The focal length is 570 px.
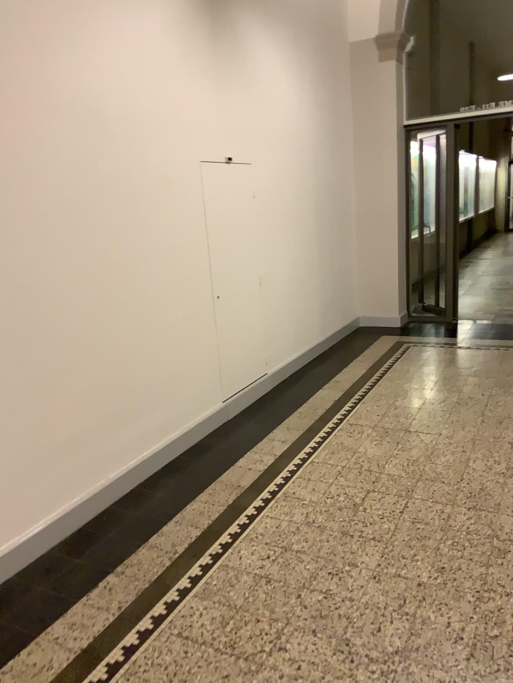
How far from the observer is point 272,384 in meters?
4.57

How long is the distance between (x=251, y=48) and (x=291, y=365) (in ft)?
8.23

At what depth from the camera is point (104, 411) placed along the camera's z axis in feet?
9.54

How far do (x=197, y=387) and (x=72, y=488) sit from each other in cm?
115

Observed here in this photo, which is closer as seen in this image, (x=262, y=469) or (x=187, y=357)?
(x=262, y=469)

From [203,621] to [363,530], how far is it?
84 cm

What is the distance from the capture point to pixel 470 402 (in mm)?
3895

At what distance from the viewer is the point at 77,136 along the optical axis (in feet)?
8.69

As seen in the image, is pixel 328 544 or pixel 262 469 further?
pixel 262 469

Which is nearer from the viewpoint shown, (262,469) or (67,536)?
(67,536)

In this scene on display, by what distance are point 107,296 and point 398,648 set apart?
2017mm

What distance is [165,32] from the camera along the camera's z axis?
10.5 ft

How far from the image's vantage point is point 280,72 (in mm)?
4562

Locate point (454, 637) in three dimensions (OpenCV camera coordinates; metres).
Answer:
(0.66, 1.01, 1.89)

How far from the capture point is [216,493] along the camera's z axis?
116 inches

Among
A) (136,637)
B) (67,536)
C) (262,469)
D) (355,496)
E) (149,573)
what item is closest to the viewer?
(136,637)

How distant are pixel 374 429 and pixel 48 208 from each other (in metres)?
2.31

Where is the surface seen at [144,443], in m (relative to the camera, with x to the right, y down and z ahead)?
(-0.64, 0.62, 3.24)

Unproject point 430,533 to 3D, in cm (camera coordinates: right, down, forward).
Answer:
(76, 87, 246)

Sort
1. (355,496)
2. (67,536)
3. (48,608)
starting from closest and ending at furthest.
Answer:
1. (48,608)
2. (67,536)
3. (355,496)

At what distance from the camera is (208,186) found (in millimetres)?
3680

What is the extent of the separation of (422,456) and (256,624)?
1546 mm

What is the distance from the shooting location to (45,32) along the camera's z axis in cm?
246
